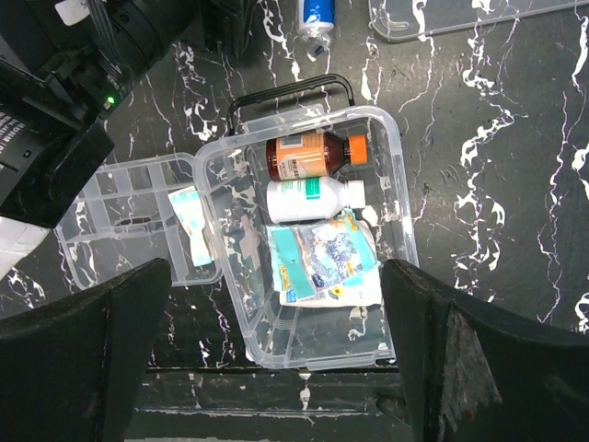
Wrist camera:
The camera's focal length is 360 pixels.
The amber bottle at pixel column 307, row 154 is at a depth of 353 millimetres.
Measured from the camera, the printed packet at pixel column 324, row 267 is 372 millimetres away.
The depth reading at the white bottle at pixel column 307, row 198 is 367 millimetres.
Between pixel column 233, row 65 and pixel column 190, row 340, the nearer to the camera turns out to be pixel column 233, row 65.
